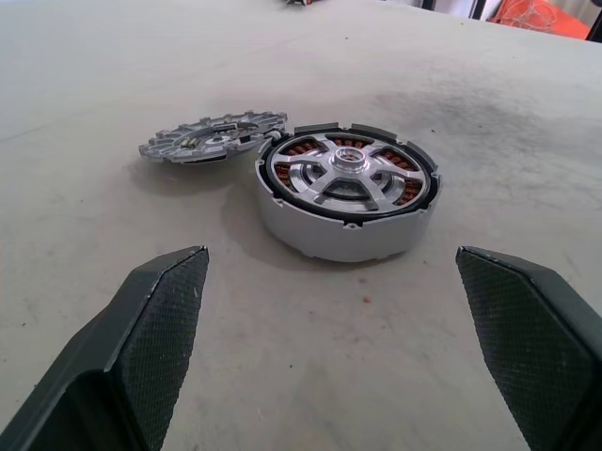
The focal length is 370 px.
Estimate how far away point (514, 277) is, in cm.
7.6
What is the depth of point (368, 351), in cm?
14.4
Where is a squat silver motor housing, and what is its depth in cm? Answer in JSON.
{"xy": [337, 223], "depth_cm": 15.8}
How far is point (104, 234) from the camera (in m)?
0.185
